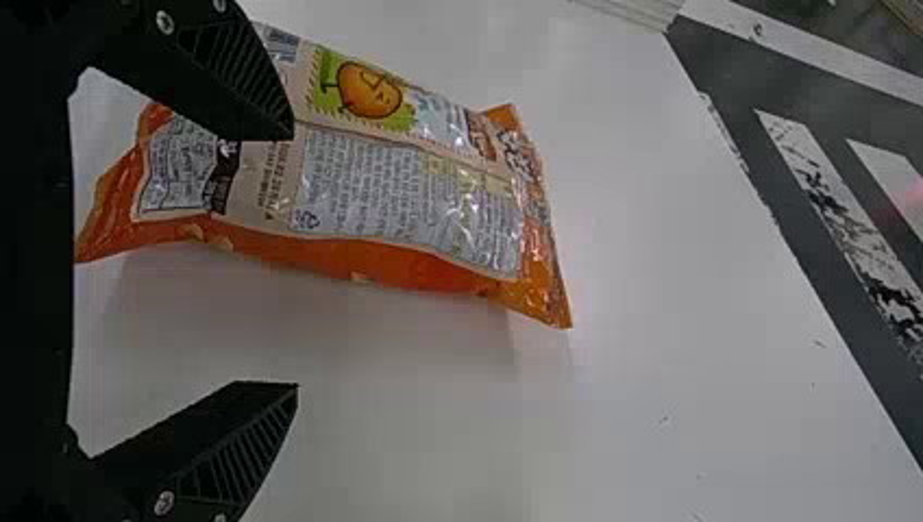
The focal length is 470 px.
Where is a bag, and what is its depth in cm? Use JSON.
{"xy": [403, 196], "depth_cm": 21.9}
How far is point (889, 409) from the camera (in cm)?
155.2
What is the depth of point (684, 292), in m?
0.35
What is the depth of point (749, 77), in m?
2.76
